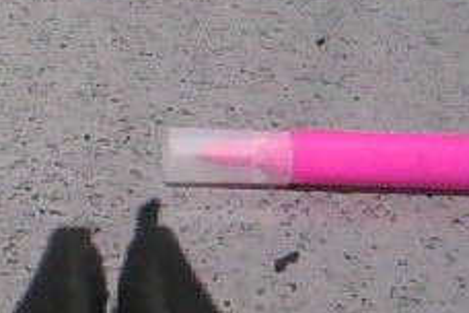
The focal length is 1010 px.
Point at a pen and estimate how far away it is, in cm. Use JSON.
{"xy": [393, 163], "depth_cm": 28.7}
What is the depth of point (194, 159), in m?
0.283
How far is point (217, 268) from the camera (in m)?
0.255
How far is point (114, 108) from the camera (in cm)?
32.5
